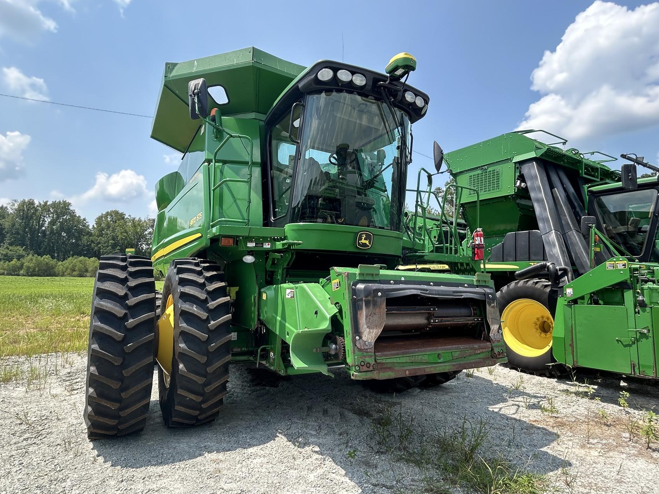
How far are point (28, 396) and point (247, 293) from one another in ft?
8.84

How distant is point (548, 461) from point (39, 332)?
30.4 feet

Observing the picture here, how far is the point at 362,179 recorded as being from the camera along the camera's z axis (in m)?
4.08

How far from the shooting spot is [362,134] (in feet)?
13.2

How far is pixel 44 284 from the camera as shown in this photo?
3217 cm

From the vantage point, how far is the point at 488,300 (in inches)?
132

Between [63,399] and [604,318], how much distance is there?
6.08m

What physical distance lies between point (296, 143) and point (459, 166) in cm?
543

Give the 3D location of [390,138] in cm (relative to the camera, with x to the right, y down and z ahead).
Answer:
(61, -109, 422)

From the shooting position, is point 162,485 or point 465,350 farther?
point 465,350

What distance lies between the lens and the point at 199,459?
2959 mm

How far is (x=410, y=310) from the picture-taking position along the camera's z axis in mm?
3068

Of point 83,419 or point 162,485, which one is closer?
point 162,485

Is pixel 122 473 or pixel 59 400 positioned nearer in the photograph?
pixel 122 473

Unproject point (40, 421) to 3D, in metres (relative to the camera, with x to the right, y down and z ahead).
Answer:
(-2.57, 1.55, 3.62)

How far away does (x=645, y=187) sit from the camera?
21.3 feet

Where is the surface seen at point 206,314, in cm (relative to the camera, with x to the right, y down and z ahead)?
(-99, 54, 332)

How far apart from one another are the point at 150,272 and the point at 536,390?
186 inches

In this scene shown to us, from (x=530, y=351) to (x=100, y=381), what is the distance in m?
5.64

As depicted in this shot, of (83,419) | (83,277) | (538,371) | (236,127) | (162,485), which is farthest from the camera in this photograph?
(83,277)

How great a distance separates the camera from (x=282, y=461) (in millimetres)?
2969

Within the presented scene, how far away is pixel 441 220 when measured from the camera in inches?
198

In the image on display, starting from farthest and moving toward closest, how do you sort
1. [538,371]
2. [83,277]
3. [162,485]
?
[83,277] > [538,371] > [162,485]
